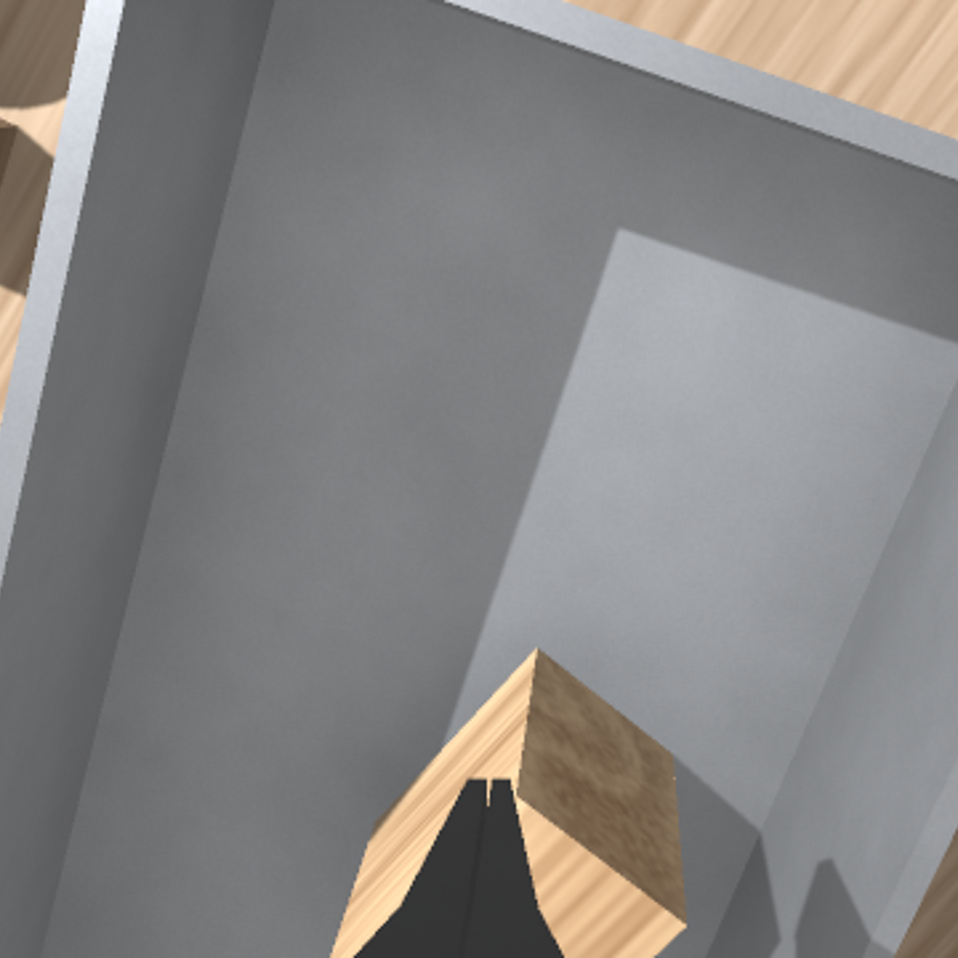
Q1. how far from the point at [283, 573] are the gripper tips right now
A1. approx. 121 mm

Q2. how far from the block near [568, 815] are the gripper tips right now
A2. approx. 58 mm

Q3. how far from the bin near [504, 448] are the gripper tips right now
A3. approx. 110 mm

Q4. how far from the point at [530, 632] are the gripper tips right now
A4. approx. 108 mm

